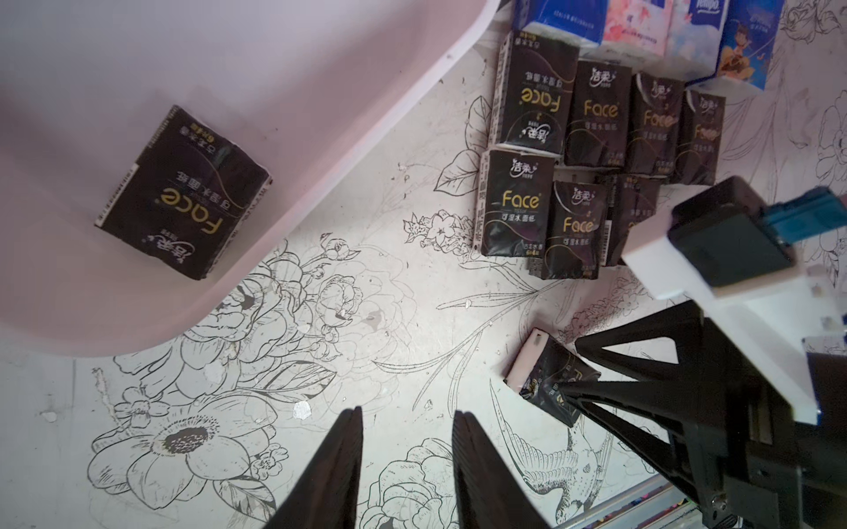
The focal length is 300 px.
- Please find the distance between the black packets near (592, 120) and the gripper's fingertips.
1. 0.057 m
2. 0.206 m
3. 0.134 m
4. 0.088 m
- 2
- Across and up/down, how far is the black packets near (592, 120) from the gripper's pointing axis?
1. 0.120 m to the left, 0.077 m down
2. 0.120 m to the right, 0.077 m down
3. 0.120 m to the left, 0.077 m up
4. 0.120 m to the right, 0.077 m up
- 4
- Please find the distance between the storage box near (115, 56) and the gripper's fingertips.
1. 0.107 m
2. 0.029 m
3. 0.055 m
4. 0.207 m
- 4
